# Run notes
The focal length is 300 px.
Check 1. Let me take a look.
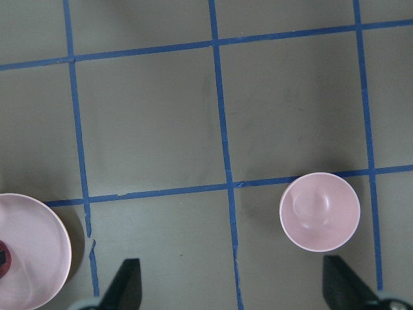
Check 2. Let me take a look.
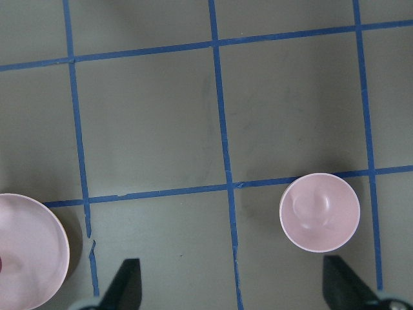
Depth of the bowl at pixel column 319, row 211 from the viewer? about 19.5in
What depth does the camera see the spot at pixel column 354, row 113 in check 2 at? about 19.3in
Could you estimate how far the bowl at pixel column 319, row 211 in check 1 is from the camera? about 19.5in
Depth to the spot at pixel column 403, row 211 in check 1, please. about 19.4in
